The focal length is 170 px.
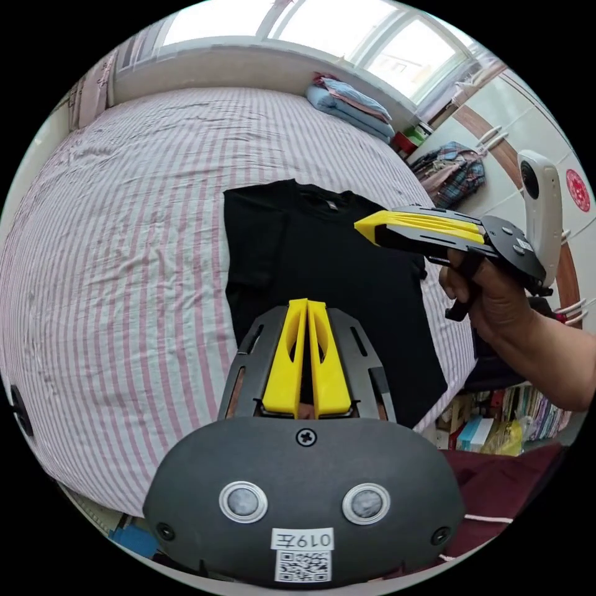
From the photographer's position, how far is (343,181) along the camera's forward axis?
1.629 feet

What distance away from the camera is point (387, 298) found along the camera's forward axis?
41.5 cm

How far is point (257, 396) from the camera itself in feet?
0.21

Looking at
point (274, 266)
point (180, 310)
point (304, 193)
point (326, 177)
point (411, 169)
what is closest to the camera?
point (180, 310)

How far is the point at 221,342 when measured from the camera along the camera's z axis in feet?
0.89

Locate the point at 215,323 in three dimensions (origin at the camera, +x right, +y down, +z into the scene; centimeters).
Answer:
(-14.6, 3.5, 27.4)

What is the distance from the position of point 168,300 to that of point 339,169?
2.179 ft

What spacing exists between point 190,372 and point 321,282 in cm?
30.0

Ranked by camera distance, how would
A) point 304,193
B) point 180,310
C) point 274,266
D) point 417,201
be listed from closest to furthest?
point 180,310, point 274,266, point 304,193, point 417,201

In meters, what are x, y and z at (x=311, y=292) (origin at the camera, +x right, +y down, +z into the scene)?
(0.020, -0.022, 0.342)

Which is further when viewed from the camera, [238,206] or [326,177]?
[326,177]

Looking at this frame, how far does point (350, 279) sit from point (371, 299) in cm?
7.2

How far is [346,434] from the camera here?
1.82 inches

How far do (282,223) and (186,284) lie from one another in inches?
9.25

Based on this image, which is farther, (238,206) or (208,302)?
(238,206)

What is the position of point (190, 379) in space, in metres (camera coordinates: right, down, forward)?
(-0.184, 0.126, 0.238)

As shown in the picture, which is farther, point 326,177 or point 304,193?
point 326,177

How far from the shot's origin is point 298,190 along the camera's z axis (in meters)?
0.40

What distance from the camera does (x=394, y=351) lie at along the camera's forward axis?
380 millimetres

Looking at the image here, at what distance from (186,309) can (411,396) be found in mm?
552

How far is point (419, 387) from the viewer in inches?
14.83

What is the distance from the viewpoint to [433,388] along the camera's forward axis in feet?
1.29

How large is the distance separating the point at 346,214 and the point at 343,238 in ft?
0.31
